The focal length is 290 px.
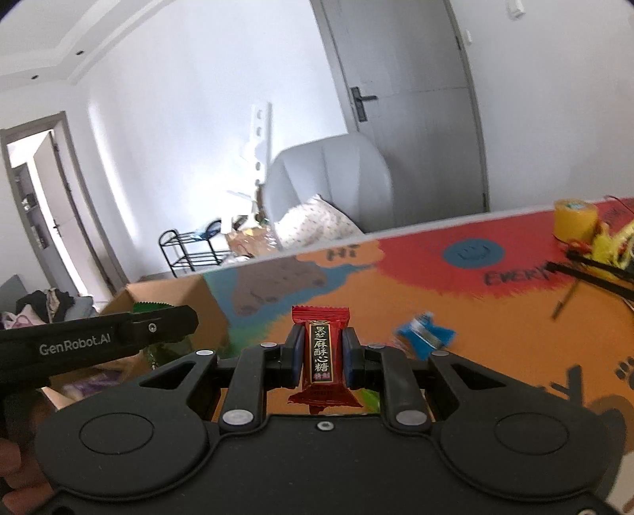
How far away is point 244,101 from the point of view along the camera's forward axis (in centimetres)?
173.4

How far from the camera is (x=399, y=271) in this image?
409mm

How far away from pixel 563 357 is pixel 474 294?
13.9 cm

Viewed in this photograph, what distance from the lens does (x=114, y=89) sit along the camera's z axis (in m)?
1.73

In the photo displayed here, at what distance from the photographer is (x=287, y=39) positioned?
1.51 m

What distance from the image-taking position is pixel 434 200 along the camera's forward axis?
1.89m

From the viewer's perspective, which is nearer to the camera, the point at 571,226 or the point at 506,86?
the point at 571,226

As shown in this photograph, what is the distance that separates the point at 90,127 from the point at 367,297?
3.05m

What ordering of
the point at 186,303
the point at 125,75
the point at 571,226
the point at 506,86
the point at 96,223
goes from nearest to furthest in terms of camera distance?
1. the point at 186,303
2. the point at 571,226
3. the point at 506,86
4. the point at 125,75
5. the point at 96,223

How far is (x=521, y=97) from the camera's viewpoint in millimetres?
946

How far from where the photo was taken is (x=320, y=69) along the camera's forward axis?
1589 millimetres

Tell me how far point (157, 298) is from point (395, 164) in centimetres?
175.8

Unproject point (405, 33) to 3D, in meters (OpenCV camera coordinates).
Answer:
(0.499, -1.419, 1.384)

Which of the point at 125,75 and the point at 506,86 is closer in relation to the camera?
the point at 506,86

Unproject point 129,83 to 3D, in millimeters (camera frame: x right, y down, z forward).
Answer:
(-1619, -1468, 1710)

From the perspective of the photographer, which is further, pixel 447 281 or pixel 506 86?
pixel 506 86

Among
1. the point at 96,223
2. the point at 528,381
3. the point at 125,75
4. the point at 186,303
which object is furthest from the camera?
the point at 96,223

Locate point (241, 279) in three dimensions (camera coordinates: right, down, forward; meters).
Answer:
(-0.152, 0.033, 0.525)

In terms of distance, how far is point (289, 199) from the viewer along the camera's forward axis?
1067mm

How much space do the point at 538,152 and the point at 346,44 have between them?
1.29 m

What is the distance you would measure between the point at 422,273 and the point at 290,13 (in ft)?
6.40

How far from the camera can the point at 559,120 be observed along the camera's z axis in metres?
0.72

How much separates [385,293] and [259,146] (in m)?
1.70
